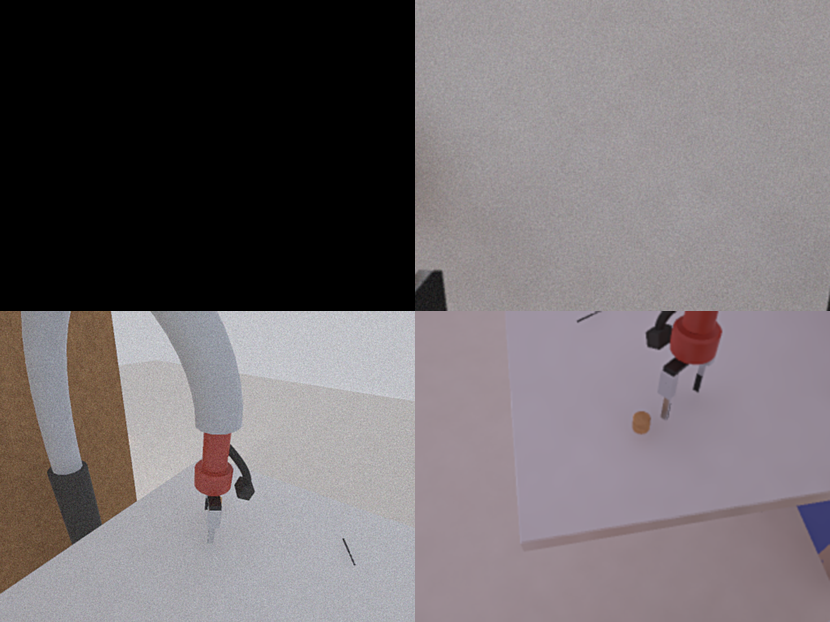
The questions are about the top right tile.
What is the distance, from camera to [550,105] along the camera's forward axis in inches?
3.66

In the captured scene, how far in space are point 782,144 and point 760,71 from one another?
0.050ft

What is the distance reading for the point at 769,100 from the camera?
88 mm

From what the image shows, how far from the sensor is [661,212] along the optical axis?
9.7 centimetres

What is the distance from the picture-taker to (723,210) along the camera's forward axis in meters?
0.095

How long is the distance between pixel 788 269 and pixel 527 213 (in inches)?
2.29

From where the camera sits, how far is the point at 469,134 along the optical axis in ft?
0.318

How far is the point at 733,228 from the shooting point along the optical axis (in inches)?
3.77

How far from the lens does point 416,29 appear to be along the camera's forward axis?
9.2 centimetres

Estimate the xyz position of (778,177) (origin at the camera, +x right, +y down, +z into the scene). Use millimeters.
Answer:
(32, 5, 92)

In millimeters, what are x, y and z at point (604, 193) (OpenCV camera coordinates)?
(-4, 8, 97)

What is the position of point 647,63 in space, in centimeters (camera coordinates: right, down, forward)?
(0.5, -1.8, 8.8)

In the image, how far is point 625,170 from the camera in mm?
95

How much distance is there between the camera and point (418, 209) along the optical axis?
0.104 metres
